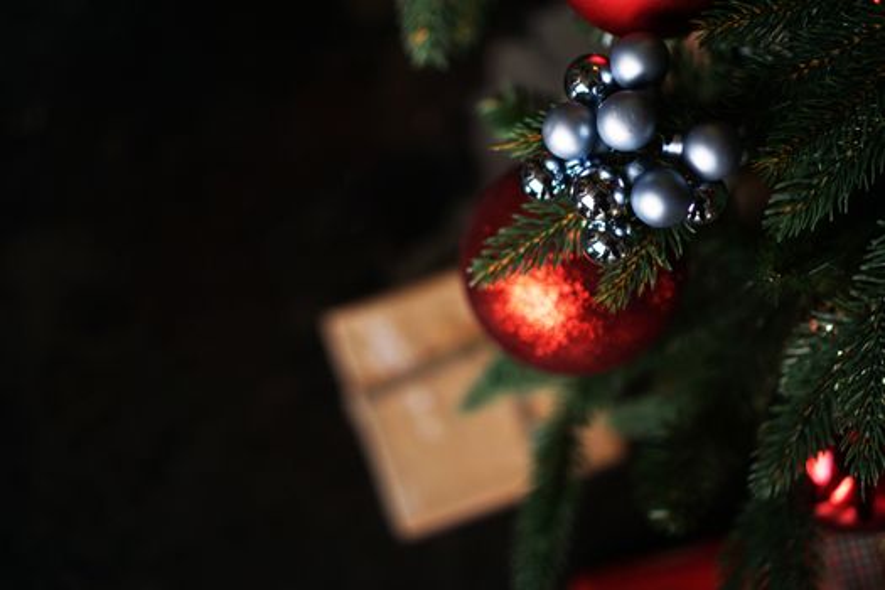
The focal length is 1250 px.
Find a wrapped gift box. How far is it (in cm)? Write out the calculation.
Location: (423, 410)
Edges: (359, 302), (508, 504)
Span in the image = √((508 − 359)² + (504 − 302)²) = 251 px
Physical span ≈ 17.7 cm
Distance from the camera = focal length × physical span ÷ span in the image = 1250 × 17.7 ÷ 251 = 88.1 cm
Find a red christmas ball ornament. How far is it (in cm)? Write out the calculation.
Location: (558, 302)
Edges: (464, 241), (638, 353)
Span in the image = √((638 − 464)² + (353 − 241)²) = 207 px
Physical span ≈ 7.6 cm
Distance from the camera = focal length × physical span ÷ span in the image = 1250 × 7.6 ÷ 207 = 45.9 cm
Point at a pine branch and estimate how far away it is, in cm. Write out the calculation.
Location: (798, 410)
Edges: (771, 496), (826, 316)
Span in the image = √((826 − 771)² + (496 − 316)²) = 188 px
Physical span ≈ 6.9 cm
Distance from the camera = focal length × physical span ÷ span in the image = 1250 × 6.9 ÷ 188 = 45.9 cm
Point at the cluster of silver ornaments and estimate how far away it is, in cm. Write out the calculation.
Location: (621, 134)
Edges: (573, 61), (673, 225)
Span in the image = √((673 − 573)² + (225 − 61)²) = 192 px
Physical span ≈ 6.5 cm
Distance from the camera = focal length × physical span ÷ span in the image = 1250 × 6.5 ÷ 192 = 42.3 cm
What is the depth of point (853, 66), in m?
0.42
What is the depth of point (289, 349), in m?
0.94
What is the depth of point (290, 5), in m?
0.98
